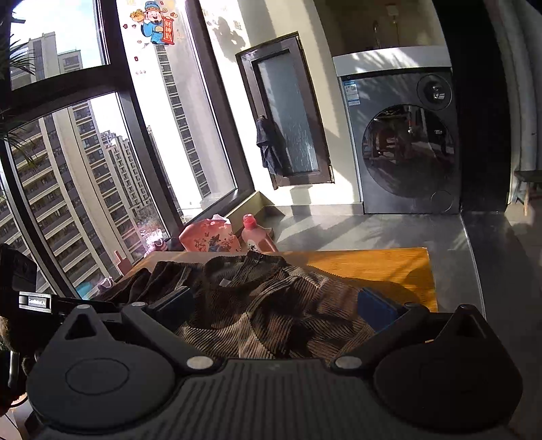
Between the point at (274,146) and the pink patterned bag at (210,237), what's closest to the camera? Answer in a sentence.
Comparing the point at (274,146) and the pink patterned bag at (210,237), the smaller distance from the camera belongs to the pink patterned bag at (210,237).
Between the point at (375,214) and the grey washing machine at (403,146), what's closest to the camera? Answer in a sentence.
Comparing the point at (375,214) and the grey washing machine at (403,146), the smaller distance from the camera belongs to the grey washing machine at (403,146).
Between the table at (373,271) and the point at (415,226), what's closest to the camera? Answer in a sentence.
Comparing the table at (373,271) and the point at (415,226), the smaller distance from the camera belongs to the table at (373,271).
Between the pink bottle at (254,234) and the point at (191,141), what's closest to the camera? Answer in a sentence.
Comparing the pink bottle at (254,234) and the point at (191,141), the smaller distance from the camera belongs to the pink bottle at (254,234).
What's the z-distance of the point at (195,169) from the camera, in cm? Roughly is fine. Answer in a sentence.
The depth of the point at (195,169) is 157cm.
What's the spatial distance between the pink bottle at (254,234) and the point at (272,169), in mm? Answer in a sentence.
Between the pink bottle at (254,234) and the point at (272,169), the distance is 633mm.
